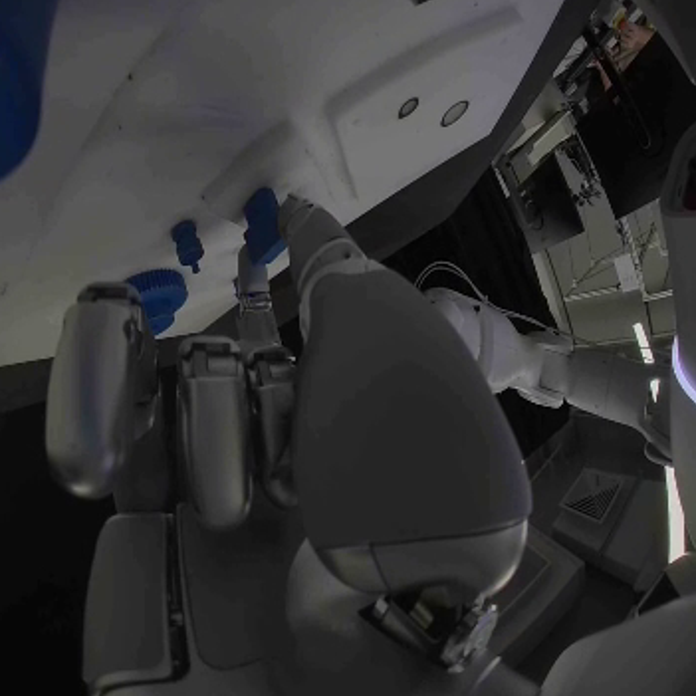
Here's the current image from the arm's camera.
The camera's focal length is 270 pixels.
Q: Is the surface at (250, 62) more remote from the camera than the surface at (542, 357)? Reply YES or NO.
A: NO
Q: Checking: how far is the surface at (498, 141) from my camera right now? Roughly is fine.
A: 27 centimeters
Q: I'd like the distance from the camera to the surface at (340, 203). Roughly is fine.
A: 19 centimeters
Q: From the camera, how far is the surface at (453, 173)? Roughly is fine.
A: 29 centimeters
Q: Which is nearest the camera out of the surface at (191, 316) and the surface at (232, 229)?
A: the surface at (232, 229)
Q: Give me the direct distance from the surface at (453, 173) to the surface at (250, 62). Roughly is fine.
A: 30 centimeters
